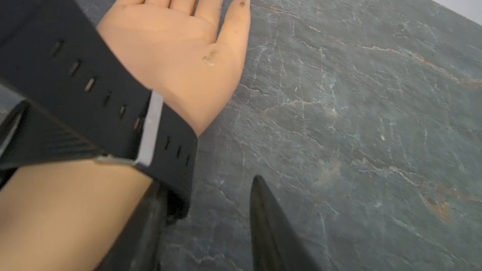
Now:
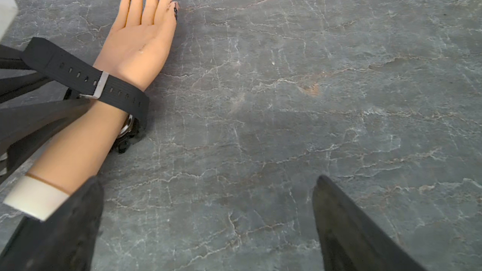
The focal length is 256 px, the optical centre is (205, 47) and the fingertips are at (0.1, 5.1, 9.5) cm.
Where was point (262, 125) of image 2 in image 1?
[366, 233]
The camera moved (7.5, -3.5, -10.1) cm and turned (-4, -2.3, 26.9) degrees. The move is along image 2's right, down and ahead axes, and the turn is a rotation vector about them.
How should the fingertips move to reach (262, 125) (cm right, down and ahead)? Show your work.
In image 1: (366, 233)
Lens distortion: small
Without the rotation = (366, 233) rotated by (4, 2.3, -26.9) degrees = (438, 120)
Disparity in x = 438 − 262 = 176 px
Pixels from centre = 438 − 205 = 233 px
Depth = (focal length × move right − pixels from centre × move ahead) ÷ disparity = (256 × 7.5 − 233 × (-10.1)) ÷ 176 = (1920 − (-2353.3)) ÷ 176 = 4273.3 ÷ 176 = 24.3 cm
Right of the camera ≈ 5.5 cm
Down from the camera ≈ 6.9 cm
From the fingertips = (right, down, depth) − fingertips = (5.5, 6.9, 24.3) − (0.1, 5.1, 9.5) = (5.4, 1.8, 14.8) cm
Between the fingers? no
